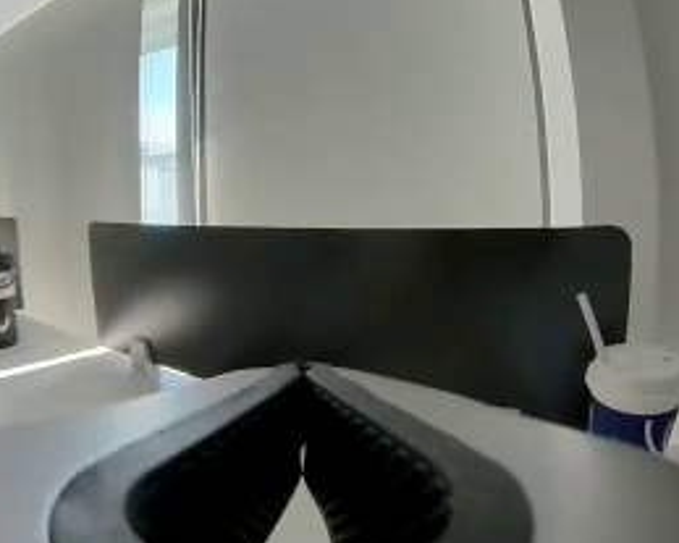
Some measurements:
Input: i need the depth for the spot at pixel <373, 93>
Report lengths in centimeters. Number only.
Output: 67.0
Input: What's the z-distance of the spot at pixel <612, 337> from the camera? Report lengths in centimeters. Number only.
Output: 37.1
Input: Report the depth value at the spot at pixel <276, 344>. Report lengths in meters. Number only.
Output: 0.523
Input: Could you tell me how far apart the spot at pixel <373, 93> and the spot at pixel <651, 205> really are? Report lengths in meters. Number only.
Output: 0.481
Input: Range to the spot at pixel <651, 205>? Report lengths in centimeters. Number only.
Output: 39.1
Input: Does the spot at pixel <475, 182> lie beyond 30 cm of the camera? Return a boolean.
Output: True
